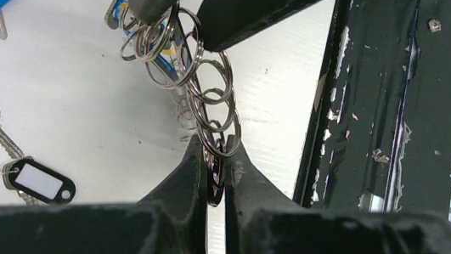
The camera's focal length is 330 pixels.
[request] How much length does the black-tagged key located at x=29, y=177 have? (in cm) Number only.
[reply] 5.0
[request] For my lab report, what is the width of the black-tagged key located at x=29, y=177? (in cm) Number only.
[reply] 2.2
